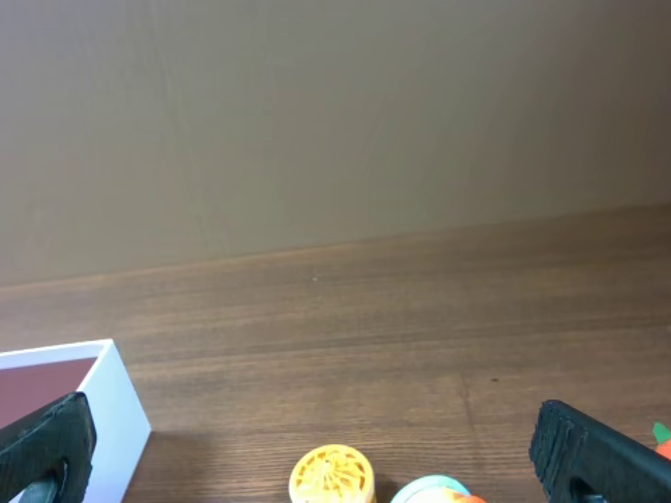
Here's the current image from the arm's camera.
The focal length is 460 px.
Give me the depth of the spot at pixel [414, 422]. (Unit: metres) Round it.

0.33 m.

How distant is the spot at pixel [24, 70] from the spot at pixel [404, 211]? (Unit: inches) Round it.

20 in.

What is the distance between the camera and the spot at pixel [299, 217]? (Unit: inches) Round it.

24 in.

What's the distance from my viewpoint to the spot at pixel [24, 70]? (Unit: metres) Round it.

0.53 m.

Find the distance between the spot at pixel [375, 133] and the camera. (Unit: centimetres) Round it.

56 cm.

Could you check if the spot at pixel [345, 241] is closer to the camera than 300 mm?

No.

